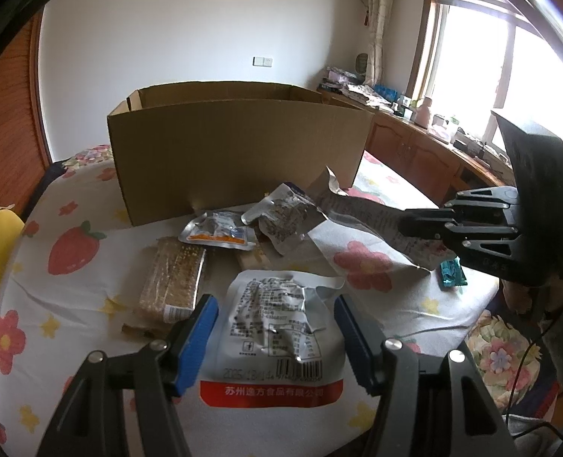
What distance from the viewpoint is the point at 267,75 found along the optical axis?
1719 mm

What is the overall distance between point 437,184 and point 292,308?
57.61 inches

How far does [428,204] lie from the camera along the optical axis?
1.205ft

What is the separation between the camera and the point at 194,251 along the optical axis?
0.587ft

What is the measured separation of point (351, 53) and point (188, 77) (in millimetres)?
1592

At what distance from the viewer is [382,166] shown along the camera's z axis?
0.466m

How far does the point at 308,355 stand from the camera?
0.294ft

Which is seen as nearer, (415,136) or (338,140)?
(338,140)

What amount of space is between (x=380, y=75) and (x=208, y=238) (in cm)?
220.4

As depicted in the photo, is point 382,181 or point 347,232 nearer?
point 347,232

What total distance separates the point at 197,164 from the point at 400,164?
1538 mm

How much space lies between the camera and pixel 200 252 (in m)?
0.180

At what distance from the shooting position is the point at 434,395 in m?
0.053

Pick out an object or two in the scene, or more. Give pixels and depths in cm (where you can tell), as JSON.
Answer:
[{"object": "crumpled silver packet", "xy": [284, 219], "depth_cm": 23.2}, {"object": "teal wrapper", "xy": [452, 272], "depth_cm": 21.5}, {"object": "red band", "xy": [272, 394]}, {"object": "pouch", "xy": [363, 215], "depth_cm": 20.7}, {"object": "small silver-orange packet", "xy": [217, 234], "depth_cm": 20.0}, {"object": "grain bar", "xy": [172, 279], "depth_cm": 15.3}]

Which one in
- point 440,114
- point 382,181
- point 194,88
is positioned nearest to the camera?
point 194,88

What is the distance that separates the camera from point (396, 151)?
4.599 feet

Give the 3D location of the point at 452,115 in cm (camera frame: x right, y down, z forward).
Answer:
(122.1, -82.4, 116.6)

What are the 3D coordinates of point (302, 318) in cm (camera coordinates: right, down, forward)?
(1.0, 4.3, 10.4)
